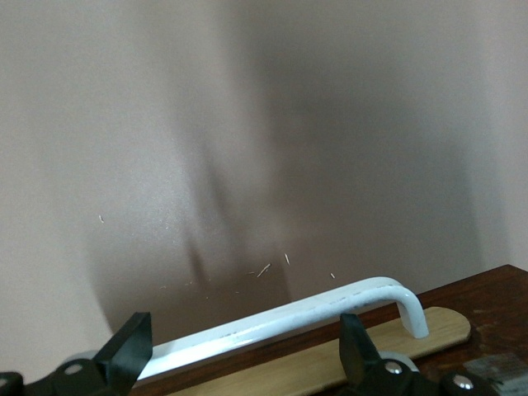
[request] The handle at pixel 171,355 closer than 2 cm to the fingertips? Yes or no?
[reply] No
